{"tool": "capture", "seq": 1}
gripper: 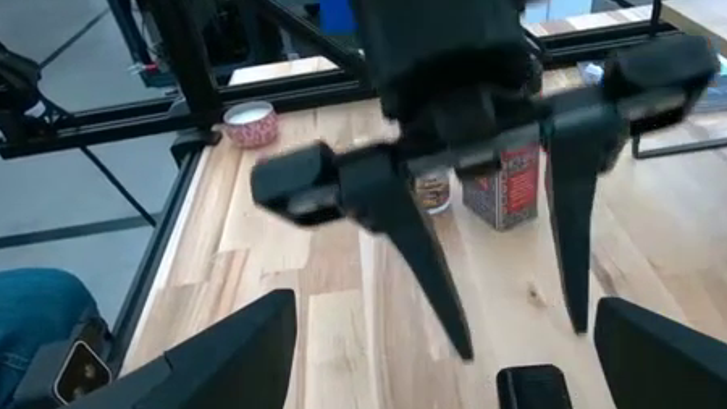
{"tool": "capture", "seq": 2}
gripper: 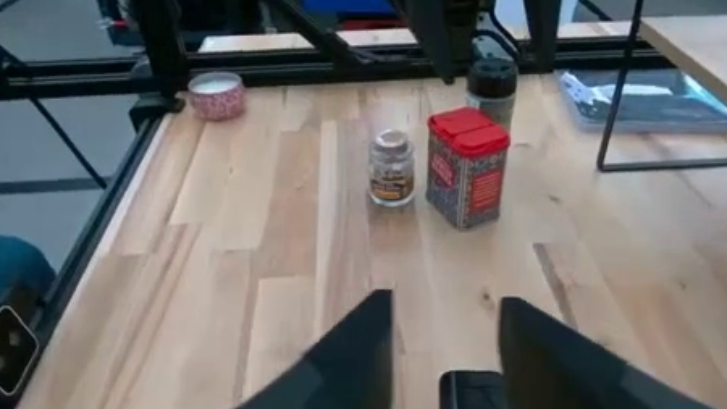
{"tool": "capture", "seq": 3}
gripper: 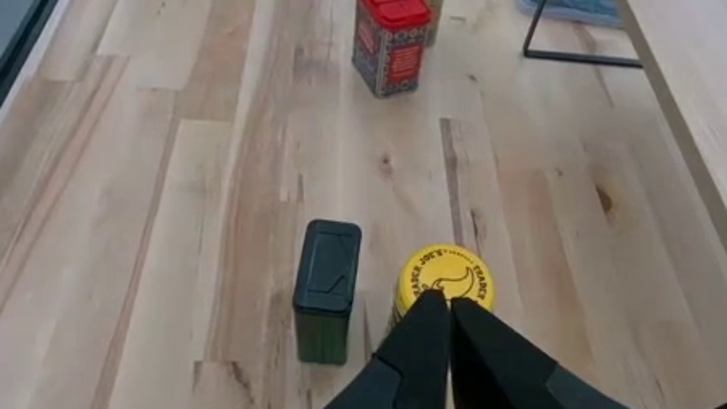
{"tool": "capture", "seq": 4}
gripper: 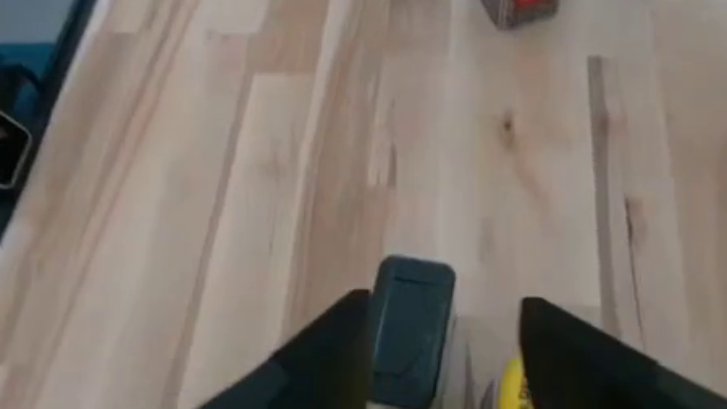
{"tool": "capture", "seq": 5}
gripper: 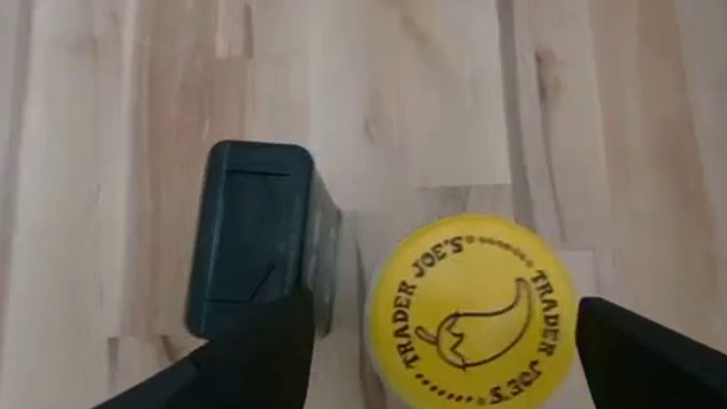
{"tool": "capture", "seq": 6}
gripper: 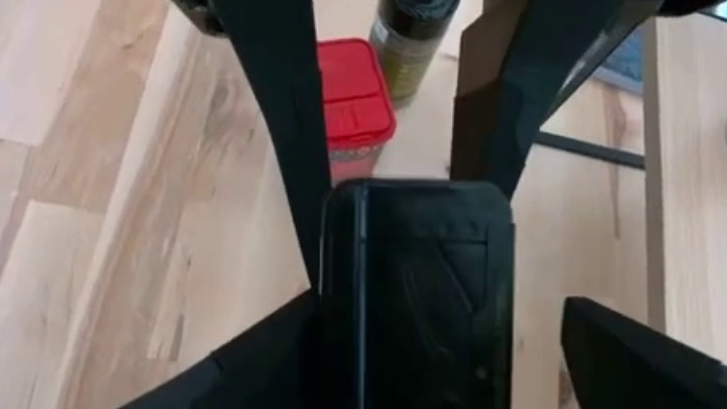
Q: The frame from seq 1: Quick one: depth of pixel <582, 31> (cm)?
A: 72.6 cm
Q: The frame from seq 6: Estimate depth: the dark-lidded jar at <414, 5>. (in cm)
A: 29.6 cm
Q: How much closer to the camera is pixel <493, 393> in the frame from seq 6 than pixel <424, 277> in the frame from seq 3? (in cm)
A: 17.3 cm
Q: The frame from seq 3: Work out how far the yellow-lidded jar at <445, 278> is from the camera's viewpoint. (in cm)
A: 25.4 cm
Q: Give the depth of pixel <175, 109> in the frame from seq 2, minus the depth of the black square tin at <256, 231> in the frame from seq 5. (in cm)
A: 49.4 cm
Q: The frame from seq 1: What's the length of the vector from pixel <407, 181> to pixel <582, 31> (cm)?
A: 63.7 cm
